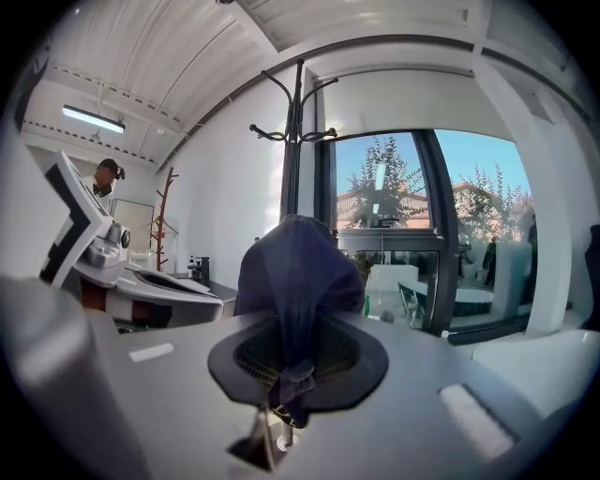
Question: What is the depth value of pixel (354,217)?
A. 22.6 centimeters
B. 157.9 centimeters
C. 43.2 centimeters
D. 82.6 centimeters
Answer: D

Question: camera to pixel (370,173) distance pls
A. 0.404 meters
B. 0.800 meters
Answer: B

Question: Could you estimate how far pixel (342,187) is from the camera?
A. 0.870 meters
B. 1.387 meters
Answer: A

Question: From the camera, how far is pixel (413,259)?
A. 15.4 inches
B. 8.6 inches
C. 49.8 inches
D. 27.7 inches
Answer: D

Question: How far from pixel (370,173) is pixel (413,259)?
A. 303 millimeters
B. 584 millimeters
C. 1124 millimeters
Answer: B

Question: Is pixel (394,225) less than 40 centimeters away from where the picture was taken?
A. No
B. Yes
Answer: A

